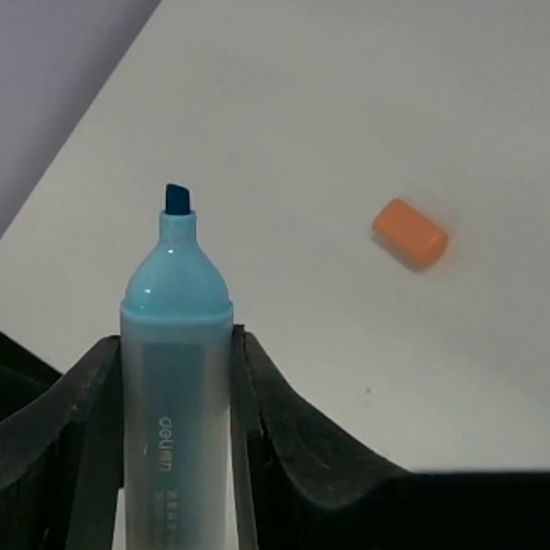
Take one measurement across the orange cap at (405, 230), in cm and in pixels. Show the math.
Physical size: about 4.2 cm
Edge pixels: (379, 210), (439, 258)
Apparent size = sqrt((439 - 379)^2 + (258 - 210)^2) = 77 px
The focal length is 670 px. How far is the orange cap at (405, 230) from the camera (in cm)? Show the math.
Depth = focal length * physical size / apparent size = 670 * 4.2 / 77 = 36.5 cm
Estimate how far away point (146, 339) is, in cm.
13.5
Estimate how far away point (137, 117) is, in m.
0.551
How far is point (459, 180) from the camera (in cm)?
37.7
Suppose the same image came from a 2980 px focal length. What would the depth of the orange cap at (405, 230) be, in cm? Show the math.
Depth = focal length * physical size / apparent size = 2980 * 4.2 / 77 = 162.5 cm
